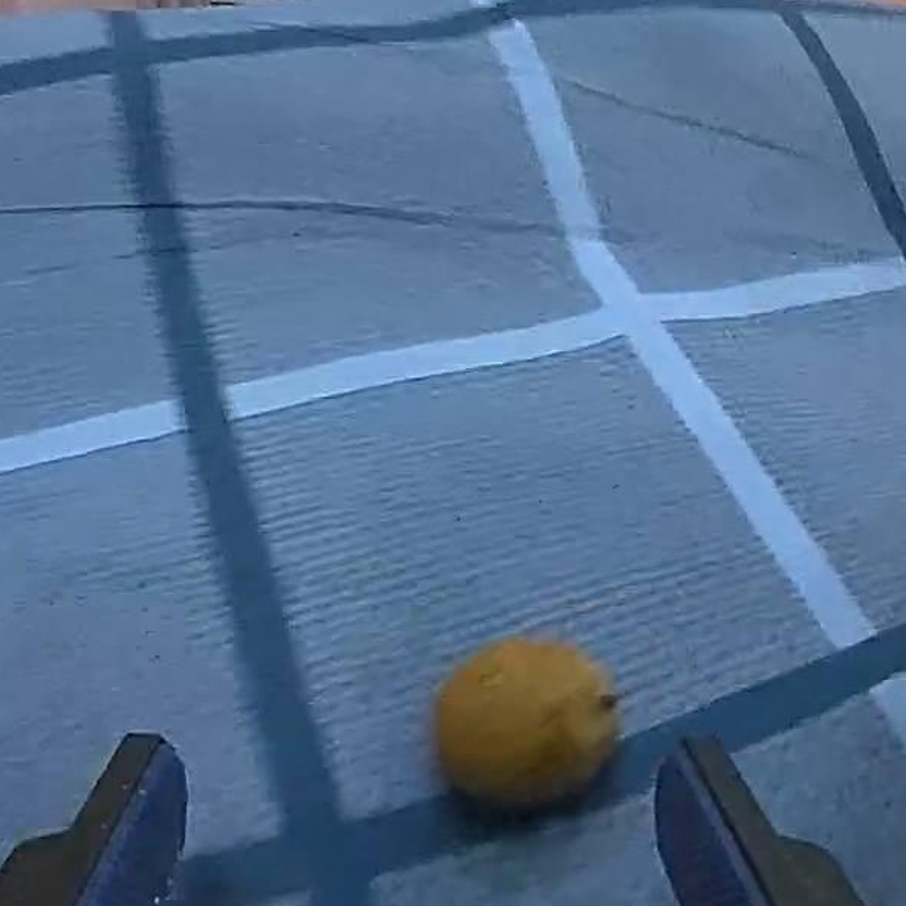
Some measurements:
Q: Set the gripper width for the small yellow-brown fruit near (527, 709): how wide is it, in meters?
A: 0.027m.
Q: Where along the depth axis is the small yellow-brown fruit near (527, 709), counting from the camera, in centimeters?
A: 13.5cm.
